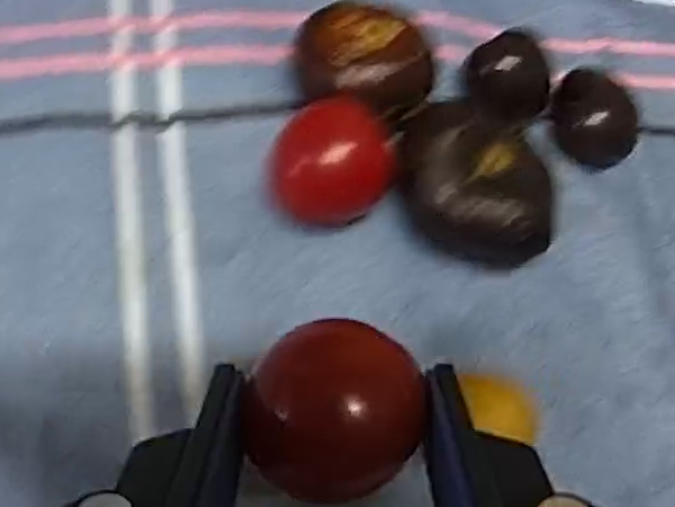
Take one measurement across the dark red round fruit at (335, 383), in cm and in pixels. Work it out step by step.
Real size ≈ 3.2 cm
Endpoints: (335, 319), (335, 503)
Size in the image = 503 - 319 = 184 px
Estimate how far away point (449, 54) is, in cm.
21.9
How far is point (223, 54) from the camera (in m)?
0.202
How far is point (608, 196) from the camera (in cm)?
20.6
